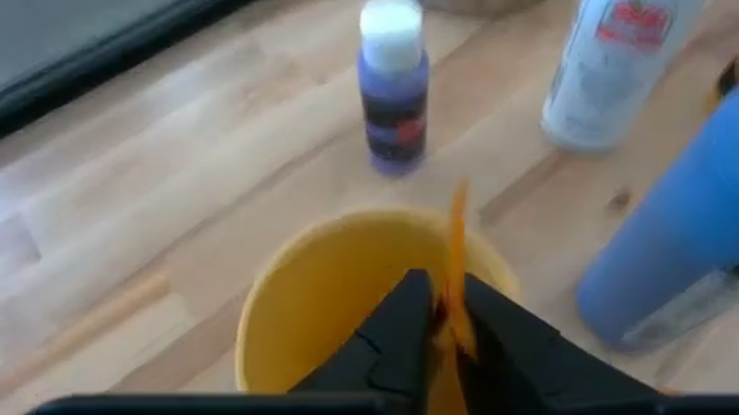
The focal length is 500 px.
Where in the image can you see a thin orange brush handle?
[454, 238]

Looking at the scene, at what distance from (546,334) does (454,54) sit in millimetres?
284

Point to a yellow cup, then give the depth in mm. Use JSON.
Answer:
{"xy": [345, 307], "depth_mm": 175}

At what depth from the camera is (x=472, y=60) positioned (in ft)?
1.066

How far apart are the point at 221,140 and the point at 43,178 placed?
0.351ft

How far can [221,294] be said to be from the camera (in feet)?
0.852

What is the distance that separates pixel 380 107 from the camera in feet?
0.774

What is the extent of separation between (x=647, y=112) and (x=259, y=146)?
0.238m

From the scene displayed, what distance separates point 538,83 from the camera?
1.022 feet

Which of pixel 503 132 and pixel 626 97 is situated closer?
pixel 626 97

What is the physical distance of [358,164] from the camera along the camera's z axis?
292mm

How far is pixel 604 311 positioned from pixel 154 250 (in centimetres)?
23.0

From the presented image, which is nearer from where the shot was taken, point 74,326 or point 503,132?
point 74,326

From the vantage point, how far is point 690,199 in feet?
0.459

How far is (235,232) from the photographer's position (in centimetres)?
27.6

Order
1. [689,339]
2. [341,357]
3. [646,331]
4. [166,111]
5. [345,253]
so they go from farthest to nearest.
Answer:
[166,111], [689,339], [646,331], [345,253], [341,357]

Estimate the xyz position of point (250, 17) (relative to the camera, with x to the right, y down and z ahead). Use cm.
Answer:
(-8.5, -13.6, 35.8)

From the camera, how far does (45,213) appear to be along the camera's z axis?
292 mm

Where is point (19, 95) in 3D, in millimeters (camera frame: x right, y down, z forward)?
(-216, -69, 316)
